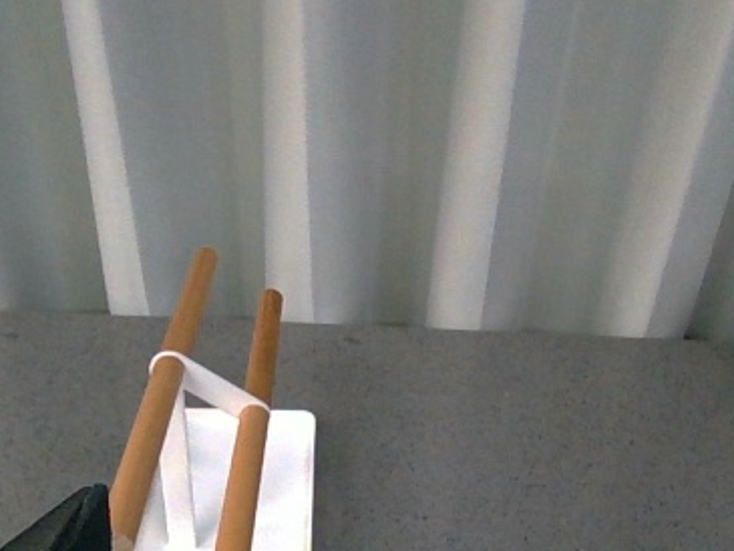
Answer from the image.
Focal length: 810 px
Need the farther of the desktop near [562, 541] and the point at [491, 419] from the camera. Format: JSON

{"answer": "point at [491, 419]"}

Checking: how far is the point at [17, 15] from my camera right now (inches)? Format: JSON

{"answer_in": 23.8}

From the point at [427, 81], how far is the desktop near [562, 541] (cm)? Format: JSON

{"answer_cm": 35.1}

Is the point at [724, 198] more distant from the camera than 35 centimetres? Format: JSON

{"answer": true}

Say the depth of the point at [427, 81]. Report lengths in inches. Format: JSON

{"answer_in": 24.7}

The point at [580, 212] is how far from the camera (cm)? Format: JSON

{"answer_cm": 68.5}

